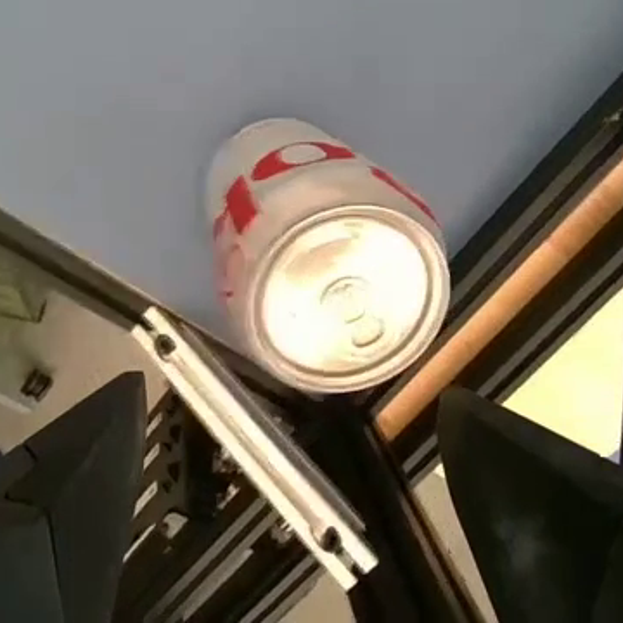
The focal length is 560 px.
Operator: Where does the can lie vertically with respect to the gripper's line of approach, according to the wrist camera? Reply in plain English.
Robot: The end-effector-frame vertical offset from the gripper line to the can comes out to 1.8 cm up.
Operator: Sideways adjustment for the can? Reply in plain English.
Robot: The lateral shift required before the jaws line up with the can is 1.1 cm to the right.
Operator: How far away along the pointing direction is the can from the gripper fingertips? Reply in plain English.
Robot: In the pointing direction, the distance still to close between the jaws and the can is 4.6 cm.
